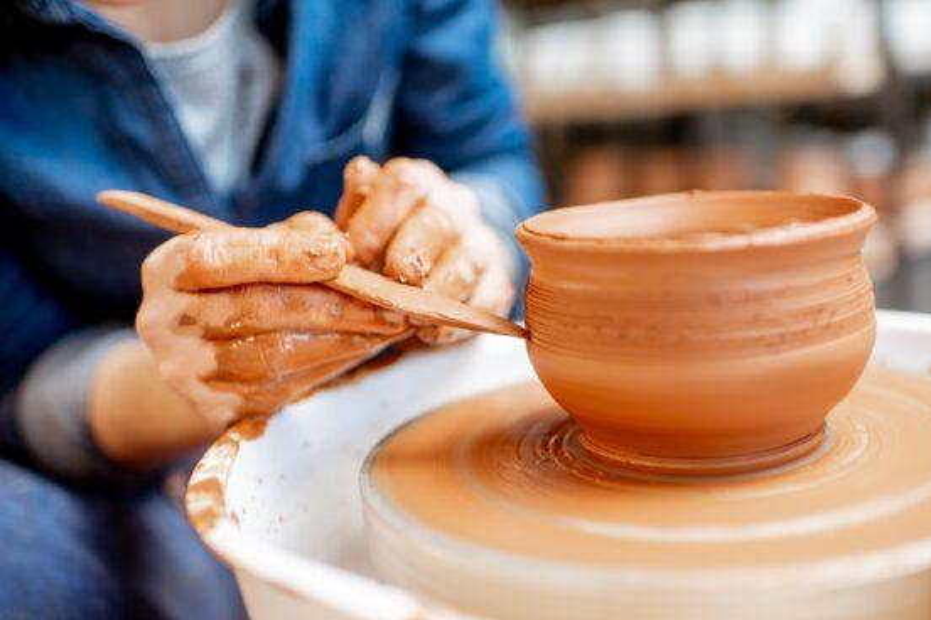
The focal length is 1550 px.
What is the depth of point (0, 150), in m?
0.90
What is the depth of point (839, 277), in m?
0.63
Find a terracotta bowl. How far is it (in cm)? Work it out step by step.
Location: (699, 324)
Endpoints: (530, 331), (871, 314)
Size in the image = √((871 - 530)² + (331 - 314)²) = 341 px
Real size ≈ 13.9 cm
Depth = focal length · real size / size in the image = 1550 · 13.9 / 341 = 63.2 cm
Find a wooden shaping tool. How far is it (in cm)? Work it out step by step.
Location: (343, 282)
Endpoints: (100, 194), (525, 336)
Size in the image = √((525 - 100)² + (336 - 194)²) = 448 px
Real size ≈ 20.0 cm
Depth = focal length · real size / size in the image = 1550 · 20.0 / 448 = 69.2 cm
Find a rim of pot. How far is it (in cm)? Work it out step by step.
Location: (705, 238)
Endpoints: (516, 231), (874, 218)
Size in the image = √((874 - 516)² + (231 - 218)²) = 358 px
Real size ≈ 14.4 cm
Depth = focal length · real size / size in the image = 1550 · 14.4 / 358 = 62.3 cm
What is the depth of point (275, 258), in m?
0.68
